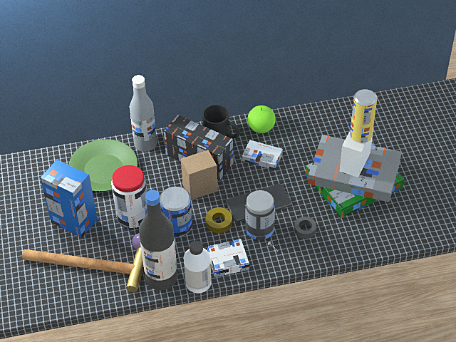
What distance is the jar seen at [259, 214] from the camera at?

The depth is 2.39 metres.

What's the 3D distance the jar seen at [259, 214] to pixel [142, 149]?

Roughly 0.42 metres.

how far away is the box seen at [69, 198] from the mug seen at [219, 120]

I'd say 0.51 metres.

